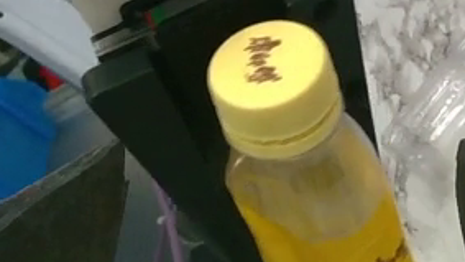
the way the yellow bottle has to move sideways to be horizontally centred in the shot: left.
Relative to the yellow bottle at pixel (306, 182), the yellow cap at pixel (270, 74) is, in the camera's directions, 1 centimetre to the left, 3 centimetres up and 1 centimetre back.
